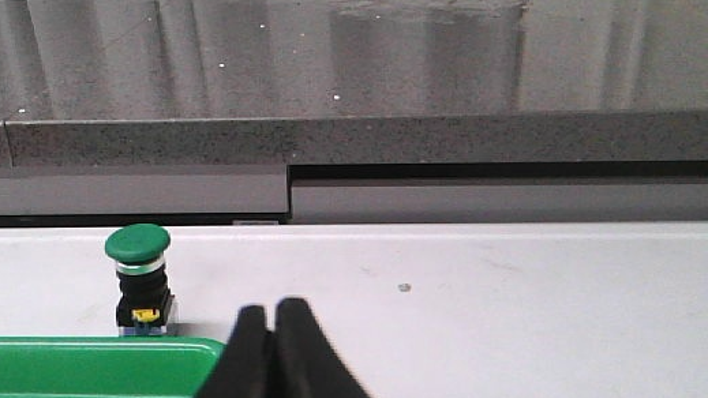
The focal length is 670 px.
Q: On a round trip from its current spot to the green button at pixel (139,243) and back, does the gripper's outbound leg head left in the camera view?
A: yes
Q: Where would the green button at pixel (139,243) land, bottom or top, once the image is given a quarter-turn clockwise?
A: top
